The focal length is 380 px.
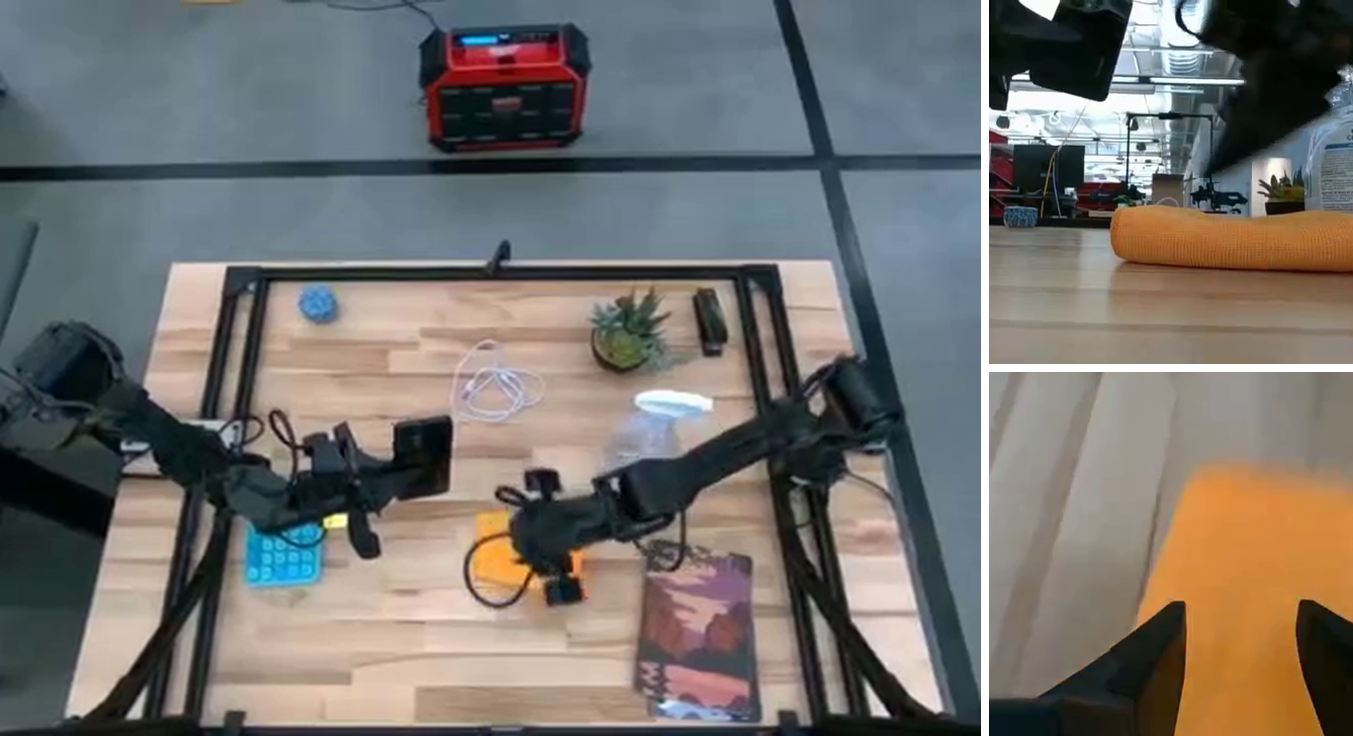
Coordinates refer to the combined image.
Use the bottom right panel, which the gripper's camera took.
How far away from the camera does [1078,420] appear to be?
214 mm

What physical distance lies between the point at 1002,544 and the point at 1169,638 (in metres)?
0.146

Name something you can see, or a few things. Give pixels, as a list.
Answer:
- cloth (1287,566)

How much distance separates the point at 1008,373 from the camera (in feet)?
0.748

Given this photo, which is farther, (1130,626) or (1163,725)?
(1130,626)

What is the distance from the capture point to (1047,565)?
19.0cm

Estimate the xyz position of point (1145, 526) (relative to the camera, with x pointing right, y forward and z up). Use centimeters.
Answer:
(-1.2, 19.1, 1.4)

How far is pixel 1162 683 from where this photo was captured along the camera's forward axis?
0.071 metres

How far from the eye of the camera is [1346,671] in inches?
2.83

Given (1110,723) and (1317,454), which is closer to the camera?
(1110,723)

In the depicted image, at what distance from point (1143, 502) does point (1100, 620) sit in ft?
0.205

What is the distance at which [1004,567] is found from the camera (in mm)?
193

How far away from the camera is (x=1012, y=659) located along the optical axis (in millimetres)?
179

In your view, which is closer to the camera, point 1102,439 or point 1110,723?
point 1110,723

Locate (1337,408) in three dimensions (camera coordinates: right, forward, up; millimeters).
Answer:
(92, 198, 81)

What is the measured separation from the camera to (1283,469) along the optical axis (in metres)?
0.191

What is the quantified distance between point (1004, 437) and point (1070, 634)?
0.117 metres

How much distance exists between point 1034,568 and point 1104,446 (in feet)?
0.241
